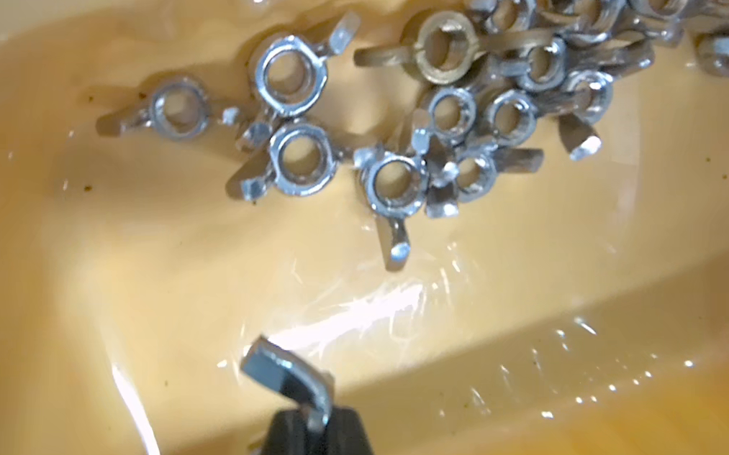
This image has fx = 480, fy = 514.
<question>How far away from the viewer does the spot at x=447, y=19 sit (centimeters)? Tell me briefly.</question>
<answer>I'd say 12 centimetres.</answer>
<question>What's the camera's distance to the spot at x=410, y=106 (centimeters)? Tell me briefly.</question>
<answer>Around 13 centimetres.</answer>
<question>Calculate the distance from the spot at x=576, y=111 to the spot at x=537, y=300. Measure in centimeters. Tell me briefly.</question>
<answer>Somewhere around 6 centimetres.</answer>
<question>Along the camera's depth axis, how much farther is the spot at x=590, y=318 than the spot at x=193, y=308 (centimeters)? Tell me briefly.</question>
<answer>The gap is 3 centimetres.</answer>
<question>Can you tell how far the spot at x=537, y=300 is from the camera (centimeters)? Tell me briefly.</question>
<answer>The spot at x=537, y=300 sits about 16 centimetres away.</answer>
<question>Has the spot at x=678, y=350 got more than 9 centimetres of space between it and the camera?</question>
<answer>yes</answer>
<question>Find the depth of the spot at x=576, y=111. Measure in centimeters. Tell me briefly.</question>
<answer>About 14 centimetres from the camera.</answer>
